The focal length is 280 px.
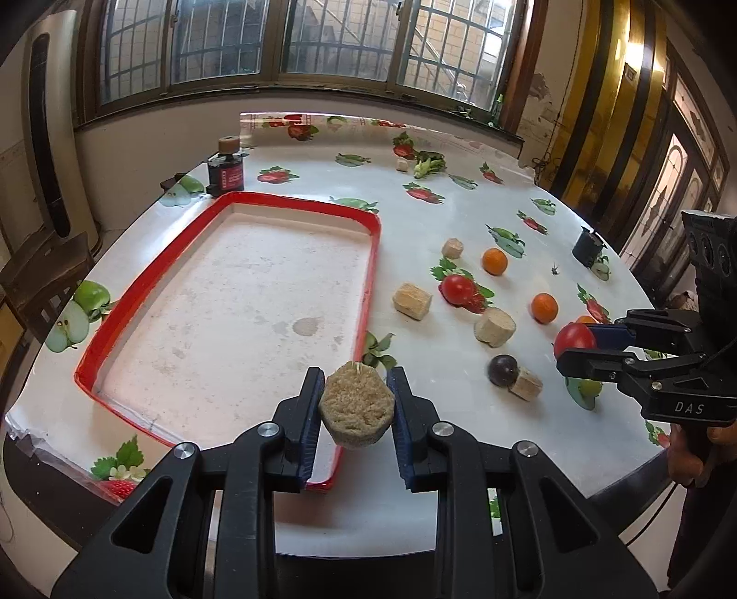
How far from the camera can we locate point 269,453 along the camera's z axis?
71mm

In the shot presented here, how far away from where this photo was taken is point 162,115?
3.397ft

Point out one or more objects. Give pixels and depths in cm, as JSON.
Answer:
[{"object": "red tray", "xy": [138, 295], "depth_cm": 20.4}]

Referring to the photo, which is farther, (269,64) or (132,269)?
(269,64)

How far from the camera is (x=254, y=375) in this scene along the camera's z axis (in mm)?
195

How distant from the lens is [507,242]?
41.8 centimetres

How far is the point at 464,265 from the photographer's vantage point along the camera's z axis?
13.46 inches

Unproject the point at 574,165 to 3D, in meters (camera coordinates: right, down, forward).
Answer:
(1.209, -0.752, 1.070)

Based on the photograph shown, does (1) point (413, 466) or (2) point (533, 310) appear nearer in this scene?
(1) point (413, 466)

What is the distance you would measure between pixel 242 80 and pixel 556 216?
154.3cm

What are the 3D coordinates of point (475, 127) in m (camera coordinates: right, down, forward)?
(0.644, -0.924, 1.198)

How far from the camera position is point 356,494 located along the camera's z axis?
0.485 feet

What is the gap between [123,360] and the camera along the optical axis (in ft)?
0.576

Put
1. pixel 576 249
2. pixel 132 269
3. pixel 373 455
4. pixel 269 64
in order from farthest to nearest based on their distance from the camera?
1. pixel 269 64
2. pixel 576 249
3. pixel 132 269
4. pixel 373 455

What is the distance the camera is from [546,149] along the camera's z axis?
119.5 centimetres

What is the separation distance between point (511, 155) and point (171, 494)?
1787mm

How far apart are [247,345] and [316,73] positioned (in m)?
1.582

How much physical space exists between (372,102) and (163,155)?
1197 mm
